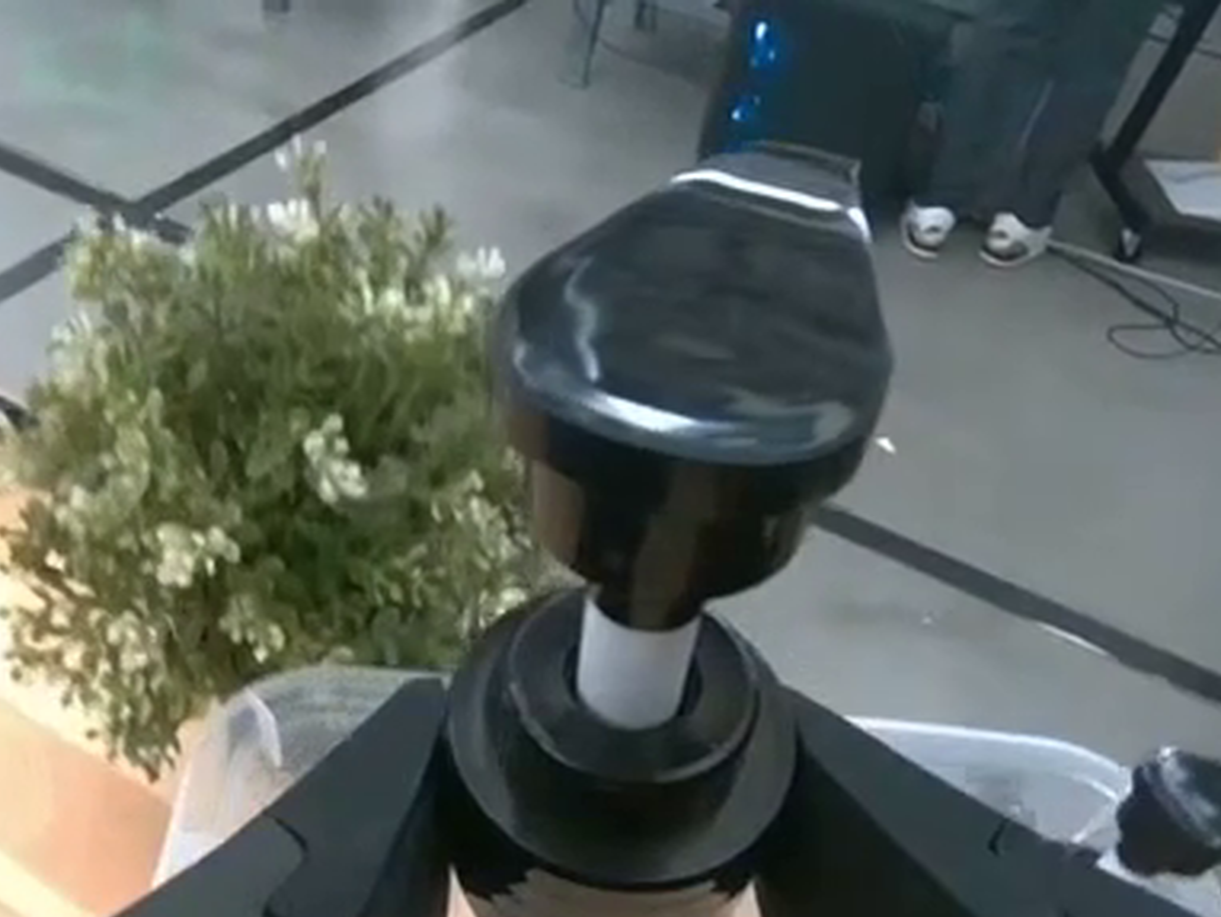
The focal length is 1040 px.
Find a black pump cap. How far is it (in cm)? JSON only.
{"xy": [692, 362], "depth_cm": 6.5}
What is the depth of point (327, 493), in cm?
24.9
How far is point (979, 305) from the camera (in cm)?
250.5
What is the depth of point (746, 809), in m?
0.086
